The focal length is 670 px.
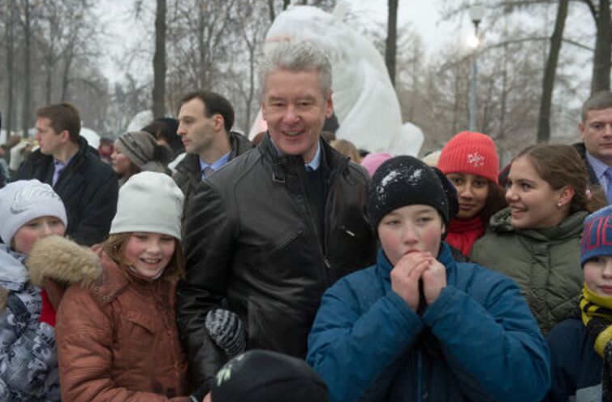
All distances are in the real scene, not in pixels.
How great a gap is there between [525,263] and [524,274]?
2.1 inches

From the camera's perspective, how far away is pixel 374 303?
7.00 feet

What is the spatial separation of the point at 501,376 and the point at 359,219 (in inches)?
36.7

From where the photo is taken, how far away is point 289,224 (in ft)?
8.30

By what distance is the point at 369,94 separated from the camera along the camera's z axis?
41.6ft

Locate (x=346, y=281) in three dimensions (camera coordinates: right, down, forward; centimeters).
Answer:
(14, 28, 231)

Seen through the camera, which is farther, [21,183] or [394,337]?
[21,183]

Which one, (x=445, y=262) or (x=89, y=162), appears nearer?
(x=445, y=262)

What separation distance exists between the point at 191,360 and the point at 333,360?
73cm

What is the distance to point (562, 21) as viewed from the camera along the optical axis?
15.0 metres

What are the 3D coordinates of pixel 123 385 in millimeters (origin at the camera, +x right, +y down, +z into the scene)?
(-690, 697, 2537)

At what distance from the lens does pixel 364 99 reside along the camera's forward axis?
12613 mm

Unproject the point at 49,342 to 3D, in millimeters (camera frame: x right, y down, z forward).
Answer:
(-1024, 565, 2681)

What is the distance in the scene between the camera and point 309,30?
12244 mm

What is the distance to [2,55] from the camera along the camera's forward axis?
29.8 metres

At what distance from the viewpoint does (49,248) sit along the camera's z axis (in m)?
2.70

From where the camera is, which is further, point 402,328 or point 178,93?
point 178,93

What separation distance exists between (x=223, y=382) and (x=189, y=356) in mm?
1127

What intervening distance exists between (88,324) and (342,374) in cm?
104

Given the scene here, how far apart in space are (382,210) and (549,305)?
0.96 metres

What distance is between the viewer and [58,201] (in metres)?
3.25

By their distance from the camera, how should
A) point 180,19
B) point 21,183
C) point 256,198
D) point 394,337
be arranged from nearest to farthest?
point 394,337 → point 256,198 → point 21,183 → point 180,19

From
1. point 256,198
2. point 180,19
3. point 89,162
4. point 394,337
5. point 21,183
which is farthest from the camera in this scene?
point 180,19
